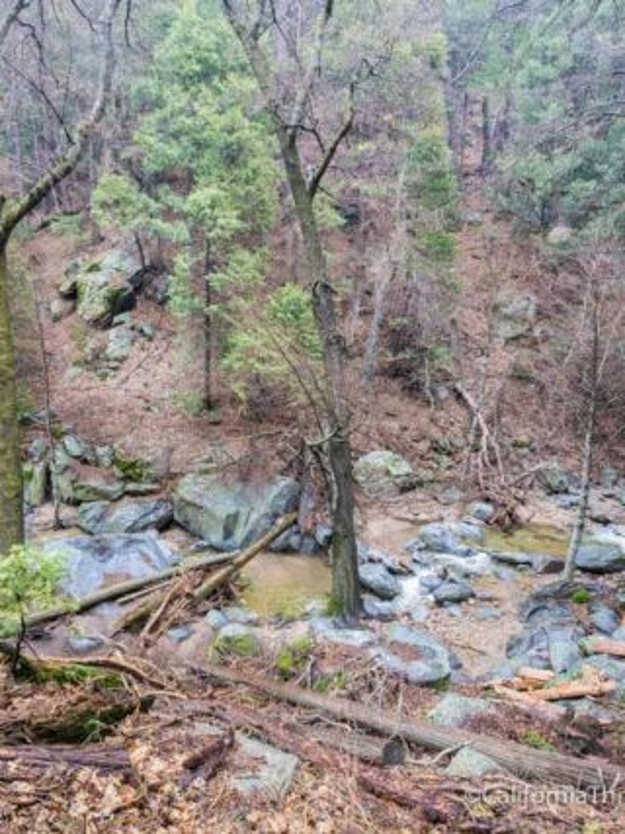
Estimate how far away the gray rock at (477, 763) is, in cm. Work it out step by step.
Endpoints: (451, 757), (500, 773)
Physical size ≈ 26.2 cm
Apparent size = √((500 - 451)² + (773 - 757)²) = 52 px
Focal length ≈ 570 px
Depth = focal length × physical size / apparent size = 570 × 26.2 / 52 = 287.2 cm
